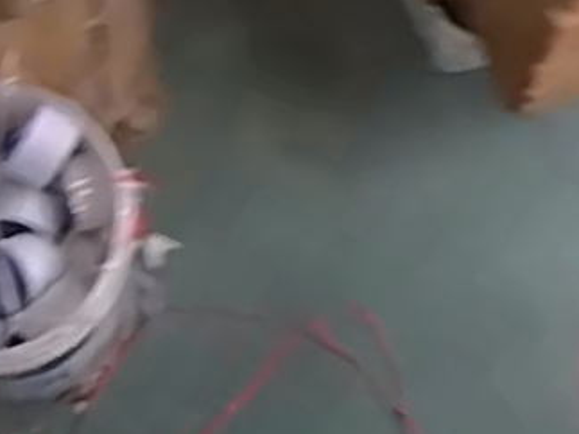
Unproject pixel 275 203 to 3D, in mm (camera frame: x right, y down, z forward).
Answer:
(-21, -19, 1597)

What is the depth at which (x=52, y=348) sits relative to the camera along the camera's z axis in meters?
1.160

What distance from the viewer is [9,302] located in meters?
1.132

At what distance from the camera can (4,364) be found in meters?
1.164

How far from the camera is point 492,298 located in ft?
5.337

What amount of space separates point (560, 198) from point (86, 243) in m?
0.705

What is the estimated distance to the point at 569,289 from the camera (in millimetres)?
1623

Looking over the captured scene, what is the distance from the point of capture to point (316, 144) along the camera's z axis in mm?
1604

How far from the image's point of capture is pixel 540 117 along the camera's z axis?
1.585m

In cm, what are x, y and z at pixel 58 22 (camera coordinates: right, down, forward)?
(-25.0, -21.1, 117.4)

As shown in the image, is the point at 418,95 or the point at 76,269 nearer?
the point at 76,269

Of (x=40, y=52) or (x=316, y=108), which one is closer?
(x=40, y=52)

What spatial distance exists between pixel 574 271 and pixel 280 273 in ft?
1.375

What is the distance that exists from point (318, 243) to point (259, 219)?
9.3 centimetres

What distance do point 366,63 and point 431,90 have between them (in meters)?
0.100

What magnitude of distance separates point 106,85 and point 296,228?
0.343 meters

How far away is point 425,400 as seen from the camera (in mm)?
1625

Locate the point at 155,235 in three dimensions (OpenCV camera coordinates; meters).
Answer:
(-0.191, 0.027, 1.551)

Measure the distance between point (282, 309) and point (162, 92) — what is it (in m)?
0.358

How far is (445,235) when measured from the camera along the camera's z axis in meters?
1.620

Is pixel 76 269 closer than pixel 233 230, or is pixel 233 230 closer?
pixel 76 269
